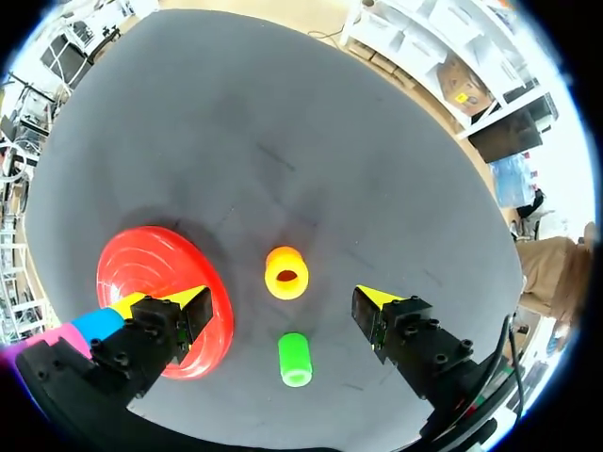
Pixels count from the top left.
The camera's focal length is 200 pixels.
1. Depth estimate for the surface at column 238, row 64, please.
roughly 17.9 cm
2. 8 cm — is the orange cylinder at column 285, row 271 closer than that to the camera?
no
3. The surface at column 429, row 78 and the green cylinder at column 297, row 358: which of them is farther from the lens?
the surface at column 429, row 78
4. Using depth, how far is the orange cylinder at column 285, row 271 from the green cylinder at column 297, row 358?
roughly 7.7 cm
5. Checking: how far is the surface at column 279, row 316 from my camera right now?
roughly 17.0 cm
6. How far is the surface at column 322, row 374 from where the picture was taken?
roughly 16.9 cm
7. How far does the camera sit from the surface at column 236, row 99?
roughly 17.7 cm
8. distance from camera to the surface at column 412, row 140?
roughly 18.6 cm
